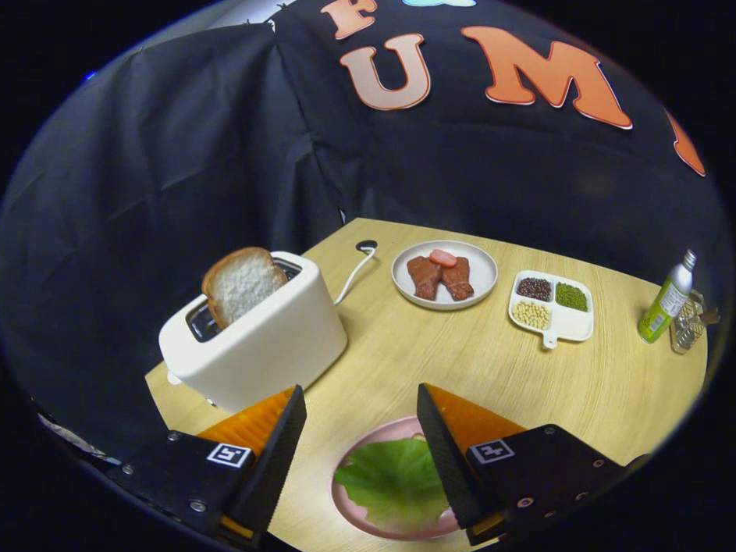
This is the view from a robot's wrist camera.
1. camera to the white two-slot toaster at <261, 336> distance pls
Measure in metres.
Estimated at 0.226m.
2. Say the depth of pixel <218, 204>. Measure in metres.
Close to 0.739m.
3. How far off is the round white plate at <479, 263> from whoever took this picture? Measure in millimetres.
Depth: 472mm.
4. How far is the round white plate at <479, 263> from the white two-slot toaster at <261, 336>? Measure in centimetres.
It's about 41.8cm.
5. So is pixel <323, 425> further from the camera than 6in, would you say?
yep
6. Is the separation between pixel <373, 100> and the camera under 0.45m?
nope
